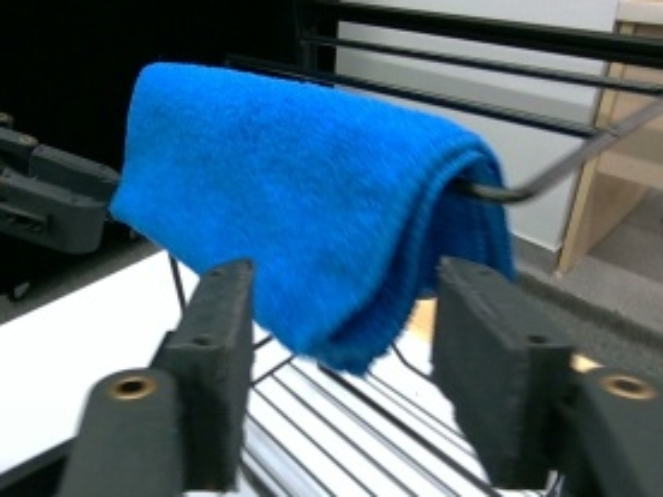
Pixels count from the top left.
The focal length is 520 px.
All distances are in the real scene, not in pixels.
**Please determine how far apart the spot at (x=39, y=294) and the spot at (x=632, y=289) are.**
Approx. 172 cm.

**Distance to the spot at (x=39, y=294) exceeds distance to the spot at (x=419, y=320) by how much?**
Approx. 105 cm.

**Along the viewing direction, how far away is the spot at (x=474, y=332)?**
Approx. 8 cm.

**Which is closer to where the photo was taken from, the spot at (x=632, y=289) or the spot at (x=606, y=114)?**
The spot at (x=606, y=114).

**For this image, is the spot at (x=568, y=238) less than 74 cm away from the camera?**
No.

